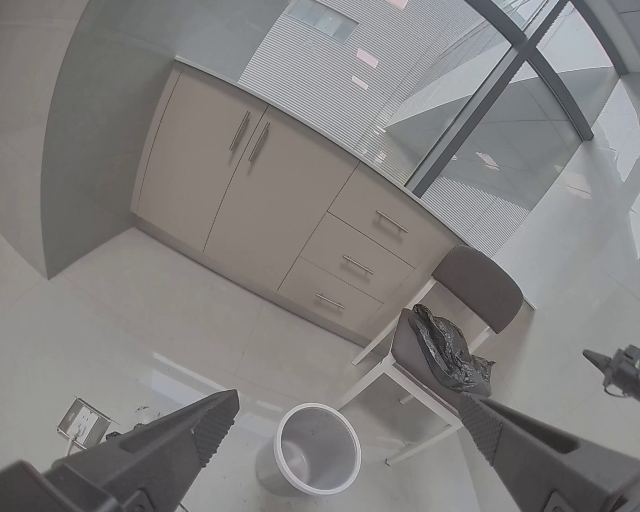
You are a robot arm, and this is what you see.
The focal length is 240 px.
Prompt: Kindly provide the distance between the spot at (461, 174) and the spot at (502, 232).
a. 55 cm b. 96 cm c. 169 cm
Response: a

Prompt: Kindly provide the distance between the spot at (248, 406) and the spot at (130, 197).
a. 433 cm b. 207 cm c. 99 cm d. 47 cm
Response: c

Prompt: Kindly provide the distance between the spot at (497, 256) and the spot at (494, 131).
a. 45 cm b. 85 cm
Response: b

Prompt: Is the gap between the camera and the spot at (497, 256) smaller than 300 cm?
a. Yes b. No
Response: a

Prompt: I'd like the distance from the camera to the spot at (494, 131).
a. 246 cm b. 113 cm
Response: b

